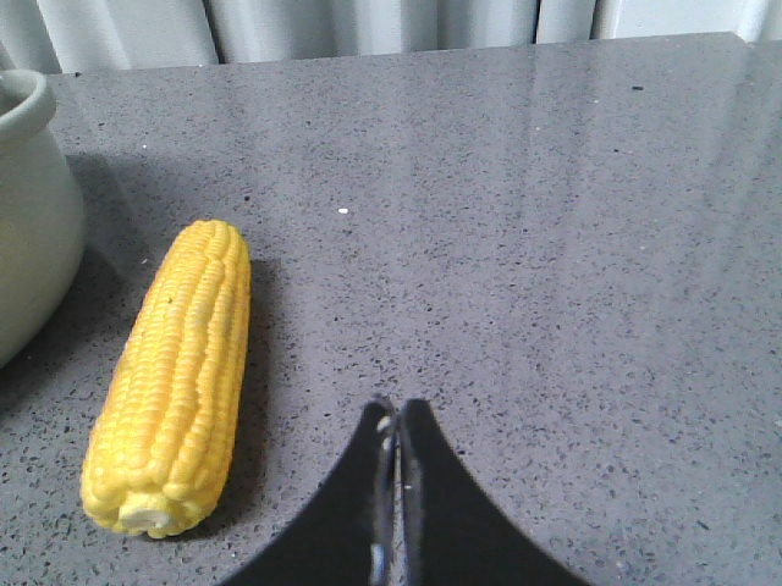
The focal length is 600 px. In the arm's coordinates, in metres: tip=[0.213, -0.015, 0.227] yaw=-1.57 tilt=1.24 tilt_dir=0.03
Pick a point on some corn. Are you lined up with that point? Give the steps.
Corn: pixel (172, 379)
Spot straight below the gripper: below the picture
Offset right in the picture ≈ -0.087 m
Offset up in the picture ≈ 0.078 m
Picture right, in the arm's axes = (cos(yaw), sin(yaw)) = (cos(-1.57), sin(-1.57)) = (0.001, -1.000)
Picture up, in the arm's axes = (-sin(yaw), cos(yaw)) = (1.000, 0.001)
Move = offset right · picture right + offset up · picture up = -0.087 · (0.001, -1.000) + 0.078 · (1.000, 0.001) = (0.078, 0.087) m
Target = tip + move = (0.213, -0.015) + (0.078, 0.087) = (0.291, 0.072) m
Distance to move = √(0.078² + 0.087²) = 0.117 m
Lined up (within 0.02 m)? 0.117 ≥ 0.02, so no
